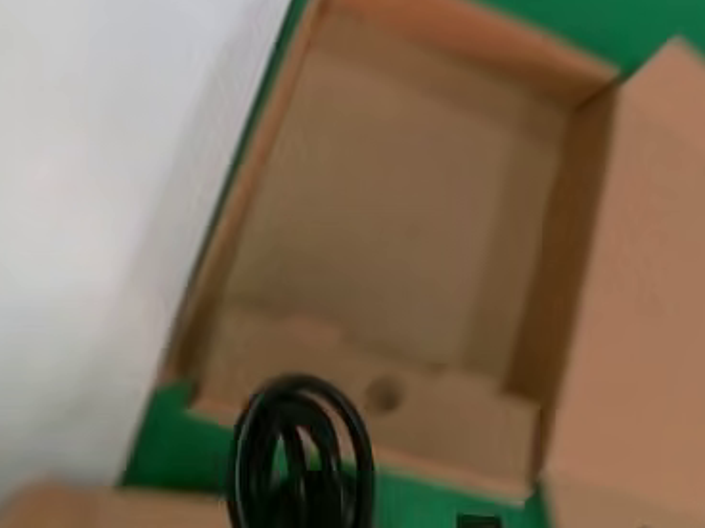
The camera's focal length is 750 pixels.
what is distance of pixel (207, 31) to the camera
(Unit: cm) 41.9 cm.
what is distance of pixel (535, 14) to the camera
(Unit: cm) 48.2 cm.
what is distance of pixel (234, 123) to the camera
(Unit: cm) 41.7 cm.
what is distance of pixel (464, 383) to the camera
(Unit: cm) 38.5 cm.
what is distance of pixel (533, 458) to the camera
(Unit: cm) 38.5 cm.
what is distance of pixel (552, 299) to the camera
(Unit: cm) 42.8 cm.
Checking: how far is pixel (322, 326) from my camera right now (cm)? 37.1 cm.
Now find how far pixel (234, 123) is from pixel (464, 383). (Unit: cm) 18.7 cm.
